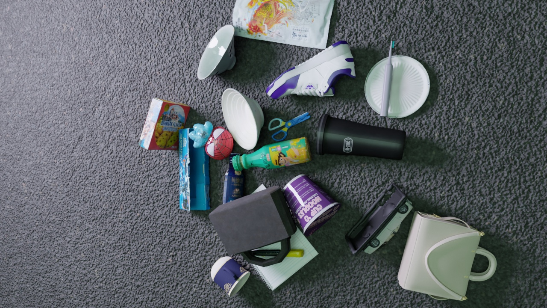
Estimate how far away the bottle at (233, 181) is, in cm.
111.7
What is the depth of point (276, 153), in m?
1.024
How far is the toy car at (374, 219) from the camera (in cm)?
97.4
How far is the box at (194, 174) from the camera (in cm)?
115.2
